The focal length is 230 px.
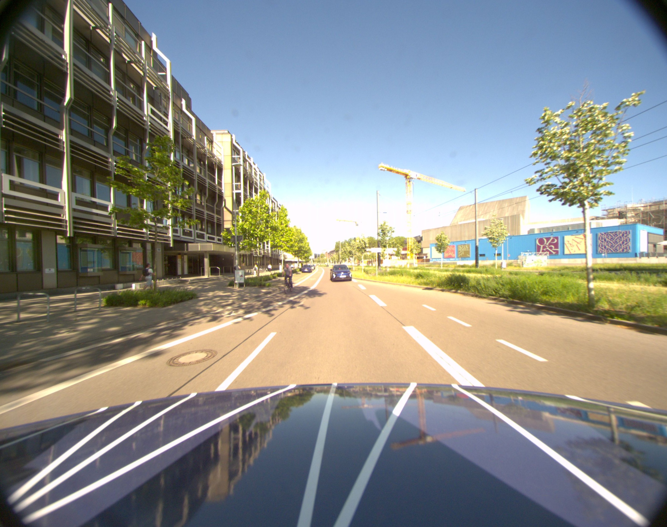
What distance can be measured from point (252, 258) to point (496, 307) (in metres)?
39.4

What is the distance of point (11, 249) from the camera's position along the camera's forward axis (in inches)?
428

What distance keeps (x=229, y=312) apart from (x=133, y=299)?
4504mm

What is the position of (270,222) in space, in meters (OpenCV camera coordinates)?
(-6.26, -4.30, 22.92)

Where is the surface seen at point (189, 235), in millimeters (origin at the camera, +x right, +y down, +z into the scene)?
(-17238, -3596, 27772)

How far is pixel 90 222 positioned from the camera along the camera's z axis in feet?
46.6

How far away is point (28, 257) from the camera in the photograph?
455 inches

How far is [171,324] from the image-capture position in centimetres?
759

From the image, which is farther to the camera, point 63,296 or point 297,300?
point 63,296

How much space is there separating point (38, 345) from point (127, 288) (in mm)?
13116

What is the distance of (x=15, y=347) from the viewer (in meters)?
5.33

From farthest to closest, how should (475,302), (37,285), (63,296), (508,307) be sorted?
(63,296) > (37,285) > (475,302) > (508,307)

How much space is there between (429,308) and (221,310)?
27.0 ft

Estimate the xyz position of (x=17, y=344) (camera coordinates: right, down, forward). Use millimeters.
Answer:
(-7374, 1829, 5441)

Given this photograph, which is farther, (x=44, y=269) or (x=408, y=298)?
(x=44, y=269)

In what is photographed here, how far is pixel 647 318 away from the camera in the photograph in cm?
556

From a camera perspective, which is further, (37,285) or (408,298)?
(37,285)

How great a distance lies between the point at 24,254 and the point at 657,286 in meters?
29.8

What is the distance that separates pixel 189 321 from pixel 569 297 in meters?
12.8

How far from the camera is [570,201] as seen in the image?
621 cm

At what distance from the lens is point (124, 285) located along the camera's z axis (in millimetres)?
16008

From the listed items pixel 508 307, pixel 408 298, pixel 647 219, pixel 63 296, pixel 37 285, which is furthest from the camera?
pixel 647 219

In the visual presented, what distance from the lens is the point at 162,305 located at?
960cm
